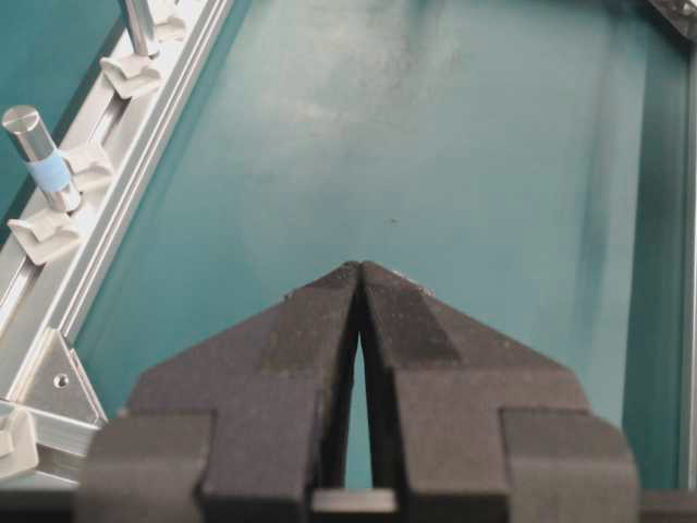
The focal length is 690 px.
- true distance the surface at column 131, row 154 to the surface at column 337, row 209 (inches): 3.6
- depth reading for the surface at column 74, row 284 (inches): 10.6
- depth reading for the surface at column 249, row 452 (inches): 2.6
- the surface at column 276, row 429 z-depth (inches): 2.7
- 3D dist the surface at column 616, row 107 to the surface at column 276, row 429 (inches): 12.6
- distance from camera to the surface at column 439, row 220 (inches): 12.0
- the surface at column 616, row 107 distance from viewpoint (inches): 13.4
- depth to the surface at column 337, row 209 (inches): 12.0
